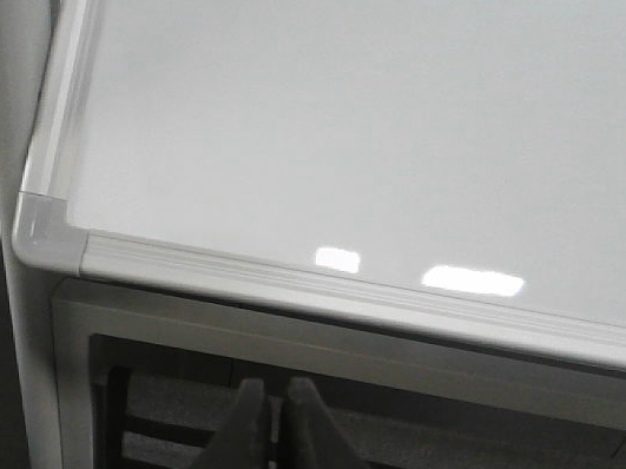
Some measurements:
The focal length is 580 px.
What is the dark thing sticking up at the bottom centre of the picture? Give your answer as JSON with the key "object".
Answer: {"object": "gripper fingers"}
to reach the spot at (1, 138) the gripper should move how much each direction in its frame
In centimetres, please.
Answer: Left 11.1 cm, up 3.3 cm, forward 14.5 cm
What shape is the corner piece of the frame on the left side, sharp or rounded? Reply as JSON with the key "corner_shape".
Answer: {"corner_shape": "rounded"}
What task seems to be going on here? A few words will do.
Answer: Unclear; the gripper is facing a blank white panel
